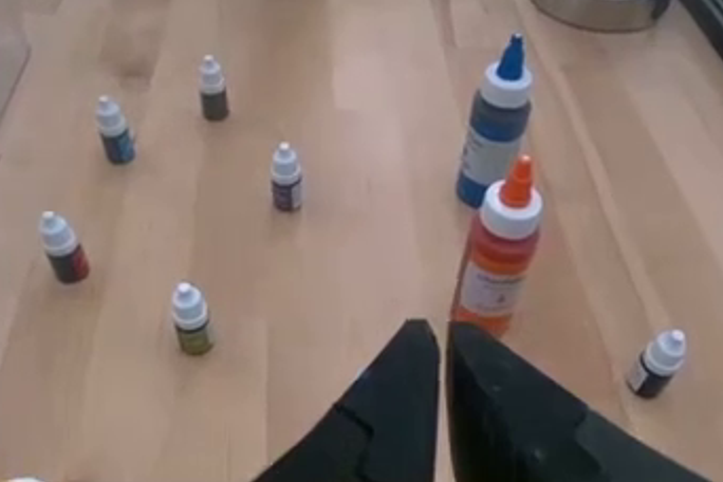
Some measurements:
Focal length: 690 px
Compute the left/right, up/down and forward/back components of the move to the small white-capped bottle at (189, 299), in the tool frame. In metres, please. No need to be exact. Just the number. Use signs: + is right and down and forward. (-0.10, 0.09, 0.22)
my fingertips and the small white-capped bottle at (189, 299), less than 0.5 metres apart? Yes.
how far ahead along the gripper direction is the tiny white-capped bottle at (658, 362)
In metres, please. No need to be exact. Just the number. 0.21
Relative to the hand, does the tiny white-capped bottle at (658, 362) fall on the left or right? right
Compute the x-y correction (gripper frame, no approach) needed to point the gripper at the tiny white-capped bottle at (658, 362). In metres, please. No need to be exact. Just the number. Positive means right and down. (0.13, 0.12)
